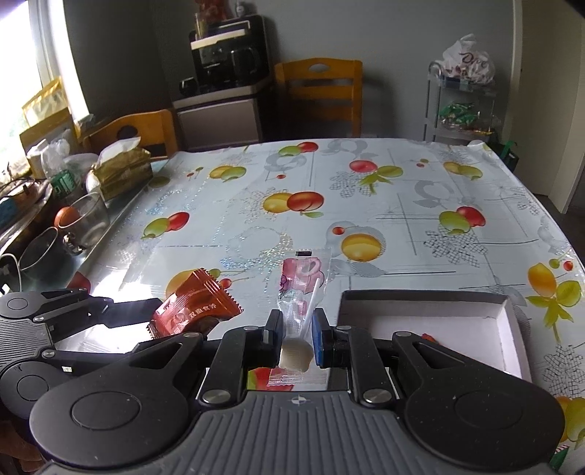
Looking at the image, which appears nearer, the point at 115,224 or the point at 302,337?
the point at 302,337

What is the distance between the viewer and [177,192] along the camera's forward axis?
20.92 inches

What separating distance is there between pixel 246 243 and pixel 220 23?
1.332 meters

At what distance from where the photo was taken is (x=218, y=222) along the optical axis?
0.438 meters

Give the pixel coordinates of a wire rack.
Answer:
(463, 106)

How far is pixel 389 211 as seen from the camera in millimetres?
413

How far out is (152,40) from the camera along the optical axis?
3.432 feet

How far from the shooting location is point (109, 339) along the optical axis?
287 mm

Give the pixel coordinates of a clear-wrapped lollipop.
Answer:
(302, 289)

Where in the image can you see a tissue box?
(123,170)

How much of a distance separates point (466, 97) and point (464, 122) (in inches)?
5.69

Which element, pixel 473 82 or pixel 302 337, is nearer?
pixel 302 337

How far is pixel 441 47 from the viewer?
961 mm

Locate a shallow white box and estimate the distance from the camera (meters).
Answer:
(508, 329), 0.219 meters

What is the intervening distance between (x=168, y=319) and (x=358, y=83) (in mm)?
1329

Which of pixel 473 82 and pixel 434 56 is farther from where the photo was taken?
pixel 434 56

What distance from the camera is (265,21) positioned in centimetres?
102.3

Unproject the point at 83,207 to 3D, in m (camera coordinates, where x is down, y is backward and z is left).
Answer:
(-0.090, -0.436, 0.451)

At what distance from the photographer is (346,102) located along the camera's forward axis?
48.59 inches

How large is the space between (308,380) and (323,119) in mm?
1331

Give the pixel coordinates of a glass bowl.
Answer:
[82,221]

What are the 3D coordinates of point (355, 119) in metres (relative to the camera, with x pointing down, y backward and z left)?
(-0.655, -1.238, -0.288)
